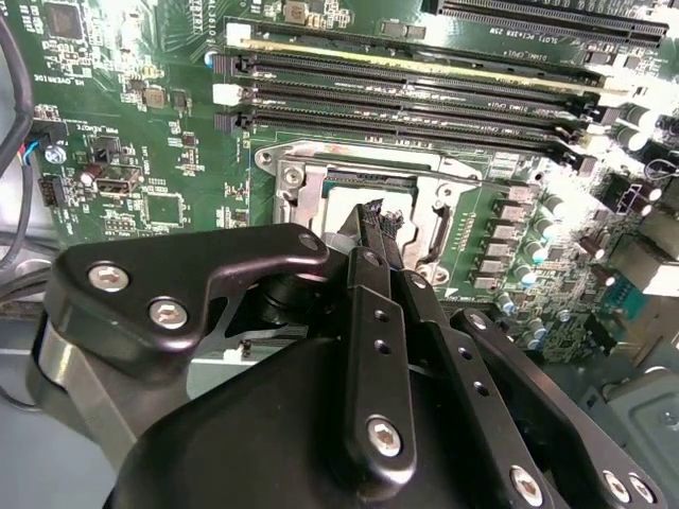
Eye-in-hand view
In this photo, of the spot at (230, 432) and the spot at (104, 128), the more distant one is the spot at (104, 128).
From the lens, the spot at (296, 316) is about 11 centimeters away.
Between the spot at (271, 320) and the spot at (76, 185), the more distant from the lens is the spot at (76, 185).
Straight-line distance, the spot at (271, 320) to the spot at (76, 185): 13 centimeters.
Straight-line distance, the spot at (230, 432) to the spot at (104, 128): 16 centimeters.
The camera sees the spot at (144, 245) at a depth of 8 centimeters.
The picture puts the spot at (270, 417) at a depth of 7 centimeters.
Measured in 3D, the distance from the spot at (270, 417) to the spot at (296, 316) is 5 centimeters.
